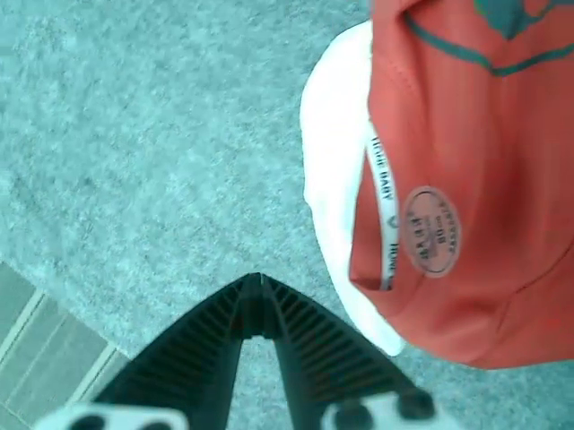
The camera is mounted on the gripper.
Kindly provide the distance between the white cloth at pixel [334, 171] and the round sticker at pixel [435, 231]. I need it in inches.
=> 2.2 in
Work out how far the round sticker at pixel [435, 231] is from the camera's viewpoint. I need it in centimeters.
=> 16.2 cm
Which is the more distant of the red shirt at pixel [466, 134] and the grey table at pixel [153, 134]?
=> the grey table
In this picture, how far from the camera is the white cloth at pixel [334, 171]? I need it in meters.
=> 0.195 m
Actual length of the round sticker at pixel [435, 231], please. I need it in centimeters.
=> 3.6 cm
